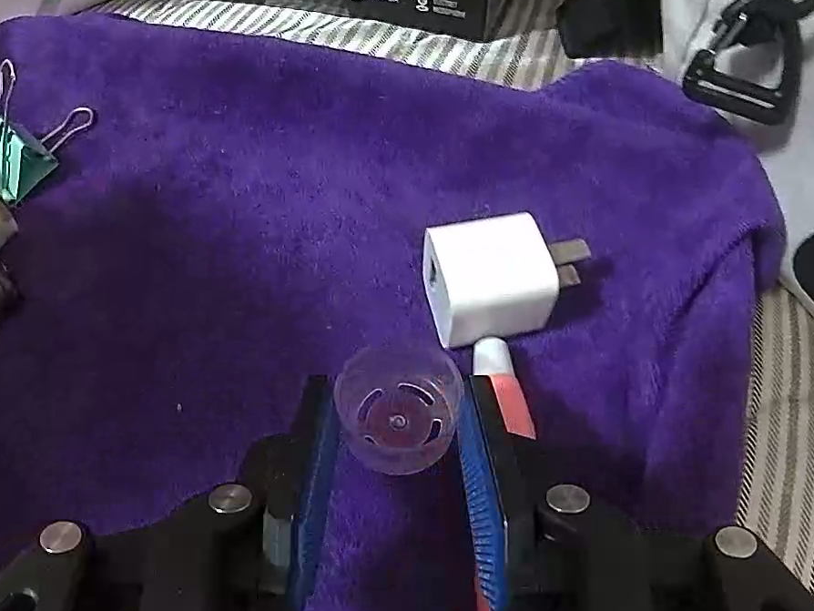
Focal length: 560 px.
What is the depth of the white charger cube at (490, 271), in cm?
14.5
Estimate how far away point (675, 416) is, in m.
0.120
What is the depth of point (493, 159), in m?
0.171
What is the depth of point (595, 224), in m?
0.162
